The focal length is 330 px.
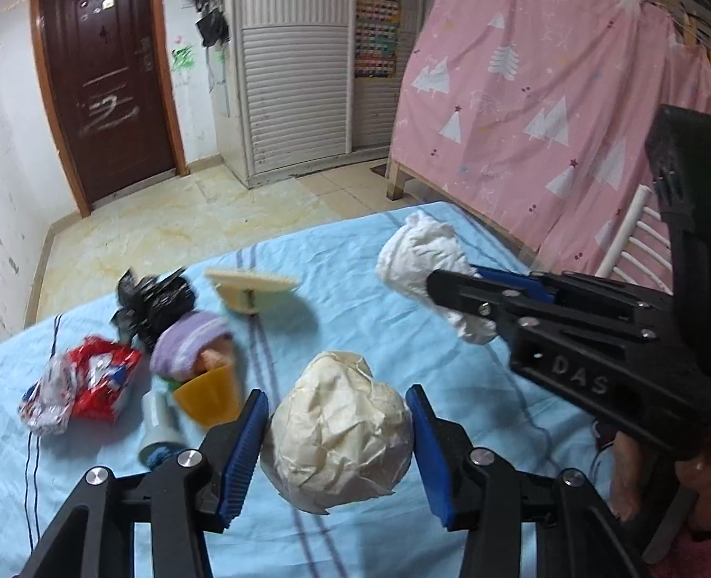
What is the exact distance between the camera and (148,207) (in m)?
1.782

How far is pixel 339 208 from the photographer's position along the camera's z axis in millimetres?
1800

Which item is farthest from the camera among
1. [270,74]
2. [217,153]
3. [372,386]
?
[217,153]

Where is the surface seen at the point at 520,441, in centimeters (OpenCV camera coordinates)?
(11.3, 9.9, 18.1)

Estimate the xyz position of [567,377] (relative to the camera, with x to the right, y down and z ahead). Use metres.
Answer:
(0.068, 0.027, 0.085)

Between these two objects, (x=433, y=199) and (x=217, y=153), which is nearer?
(x=433, y=199)

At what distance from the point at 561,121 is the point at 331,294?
1.297 metres

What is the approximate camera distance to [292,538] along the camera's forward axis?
5.28 inches

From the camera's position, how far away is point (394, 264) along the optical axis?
172 millimetres

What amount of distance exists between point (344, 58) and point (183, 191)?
1.368 m

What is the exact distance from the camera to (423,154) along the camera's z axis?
5.032ft

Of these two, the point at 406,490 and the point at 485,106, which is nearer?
the point at 406,490

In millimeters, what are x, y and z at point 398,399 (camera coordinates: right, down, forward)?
(15, 37, 104)

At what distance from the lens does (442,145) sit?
4.686ft

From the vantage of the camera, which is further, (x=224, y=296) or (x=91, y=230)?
(x=91, y=230)

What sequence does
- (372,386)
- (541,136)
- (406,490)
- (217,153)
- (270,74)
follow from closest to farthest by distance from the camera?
(372,386)
(406,490)
(541,136)
(270,74)
(217,153)

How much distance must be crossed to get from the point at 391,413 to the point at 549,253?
1.330 m

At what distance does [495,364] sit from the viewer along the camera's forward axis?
22.7 centimetres

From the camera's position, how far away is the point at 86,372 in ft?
0.526

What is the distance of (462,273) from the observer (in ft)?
0.491

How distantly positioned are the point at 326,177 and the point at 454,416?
2070mm

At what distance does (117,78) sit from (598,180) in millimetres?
2706

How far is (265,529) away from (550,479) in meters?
0.147
